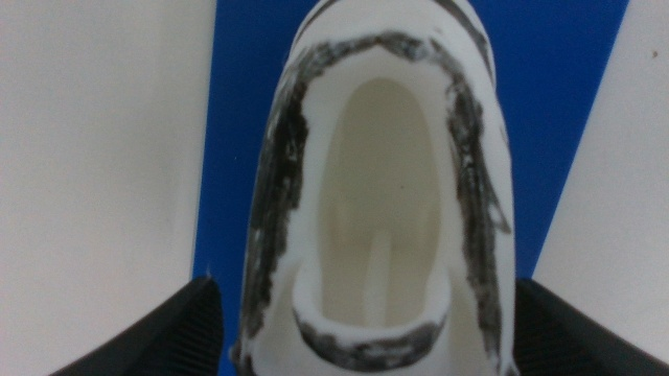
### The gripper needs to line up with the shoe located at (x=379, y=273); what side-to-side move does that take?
Right: 0.003 m.

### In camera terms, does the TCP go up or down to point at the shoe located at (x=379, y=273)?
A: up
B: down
A

